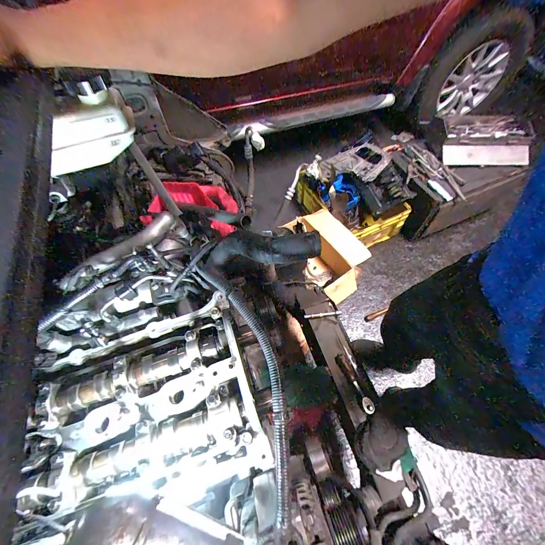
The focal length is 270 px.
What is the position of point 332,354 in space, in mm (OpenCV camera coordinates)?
(193, 264, 886)

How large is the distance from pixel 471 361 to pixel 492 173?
1212 mm

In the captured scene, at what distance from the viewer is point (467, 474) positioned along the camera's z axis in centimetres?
106.8

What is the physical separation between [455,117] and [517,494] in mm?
2401

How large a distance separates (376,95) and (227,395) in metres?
2.332

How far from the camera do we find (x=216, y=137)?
1.052 m

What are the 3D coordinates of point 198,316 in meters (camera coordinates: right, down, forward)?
(-0.119, 0.071, 0.441)

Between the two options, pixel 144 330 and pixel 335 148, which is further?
pixel 335 148

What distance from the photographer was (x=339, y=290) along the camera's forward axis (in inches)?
50.84

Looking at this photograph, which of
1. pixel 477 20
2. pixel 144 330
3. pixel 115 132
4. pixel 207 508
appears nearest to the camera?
pixel 207 508

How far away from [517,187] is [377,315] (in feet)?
3.833

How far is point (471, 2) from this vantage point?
180.8cm

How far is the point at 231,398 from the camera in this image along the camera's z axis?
0.365 meters

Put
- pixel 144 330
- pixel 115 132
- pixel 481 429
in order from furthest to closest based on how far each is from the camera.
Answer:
pixel 481 429 > pixel 144 330 > pixel 115 132

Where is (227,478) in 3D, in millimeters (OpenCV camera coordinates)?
(-55, 251, 335)

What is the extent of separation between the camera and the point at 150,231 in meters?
0.483

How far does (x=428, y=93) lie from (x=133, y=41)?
2693 millimetres

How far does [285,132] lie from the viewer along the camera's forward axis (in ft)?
6.152

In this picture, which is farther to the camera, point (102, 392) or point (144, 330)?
point (144, 330)

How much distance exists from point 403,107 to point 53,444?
2.728 m

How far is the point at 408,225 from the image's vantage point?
165.8 cm

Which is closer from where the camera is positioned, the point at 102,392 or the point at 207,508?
the point at 207,508

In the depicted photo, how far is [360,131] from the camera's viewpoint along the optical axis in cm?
216.4
